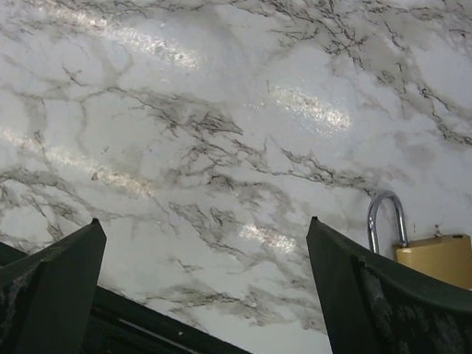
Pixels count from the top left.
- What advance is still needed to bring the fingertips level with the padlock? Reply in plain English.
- Looking down the gripper's axis, the fingertips are behind the padlock by 8 cm.
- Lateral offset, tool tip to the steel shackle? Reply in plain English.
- Compared with the fingertips, the steel shackle sits off to the side by 15 cm right.
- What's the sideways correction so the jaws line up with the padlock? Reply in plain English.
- The side offset from the fingertips to the padlock works out to 21 cm right.
